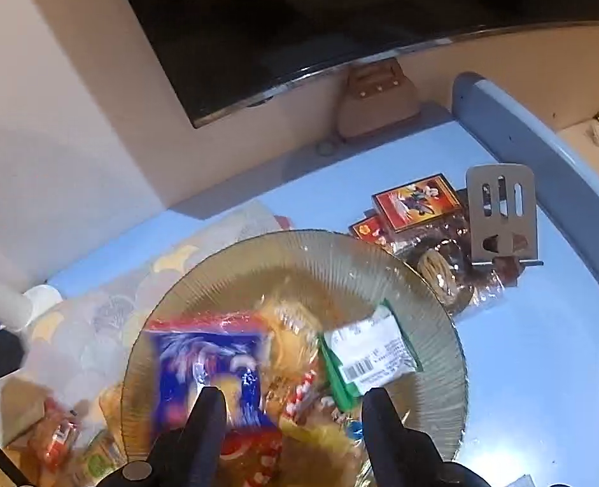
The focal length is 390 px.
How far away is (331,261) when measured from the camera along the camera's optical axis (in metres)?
0.325

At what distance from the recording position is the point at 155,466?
7.7 cm

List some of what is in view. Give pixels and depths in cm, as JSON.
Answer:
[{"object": "blue snack packet", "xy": [207, 366], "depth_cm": 25.6}, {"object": "bowl", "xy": [426, 305], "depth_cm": 27.1}, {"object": "green-edged labelled packet", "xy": [372, 359], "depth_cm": 27.4}, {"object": "table", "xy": [579, 395], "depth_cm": 25.9}]

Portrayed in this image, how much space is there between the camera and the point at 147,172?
452 millimetres

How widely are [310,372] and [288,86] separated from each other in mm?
236

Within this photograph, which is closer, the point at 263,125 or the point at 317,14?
the point at 317,14

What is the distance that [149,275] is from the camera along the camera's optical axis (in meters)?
0.419

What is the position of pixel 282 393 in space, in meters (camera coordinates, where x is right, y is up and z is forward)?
(-0.011, -0.105, 0.264)

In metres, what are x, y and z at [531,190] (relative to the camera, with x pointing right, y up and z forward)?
(0.197, 0.051, 0.294)

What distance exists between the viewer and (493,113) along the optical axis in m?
0.401

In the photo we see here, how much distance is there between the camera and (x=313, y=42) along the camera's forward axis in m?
0.300

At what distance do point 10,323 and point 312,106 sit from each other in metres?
0.487

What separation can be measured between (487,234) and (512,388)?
0.432ft

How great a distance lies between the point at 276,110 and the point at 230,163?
0.091 metres

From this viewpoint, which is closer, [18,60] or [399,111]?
[18,60]

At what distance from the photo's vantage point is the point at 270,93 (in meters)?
0.325

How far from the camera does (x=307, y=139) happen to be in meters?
0.504

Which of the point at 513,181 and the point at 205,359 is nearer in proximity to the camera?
the point at 205,359
